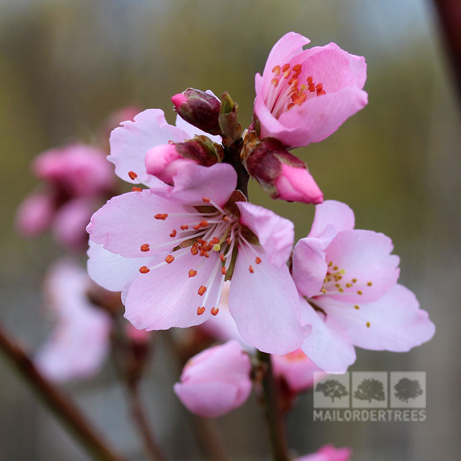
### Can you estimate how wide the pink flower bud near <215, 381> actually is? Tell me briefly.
Approximately 1.2 cm.

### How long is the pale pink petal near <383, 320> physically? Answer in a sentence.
That's around 2.0 cm.

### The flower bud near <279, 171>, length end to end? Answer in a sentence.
That's around 1.5 cm.

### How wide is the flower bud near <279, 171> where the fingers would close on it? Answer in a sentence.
I'd estimate 0.7 cm.

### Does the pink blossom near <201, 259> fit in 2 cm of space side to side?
No.

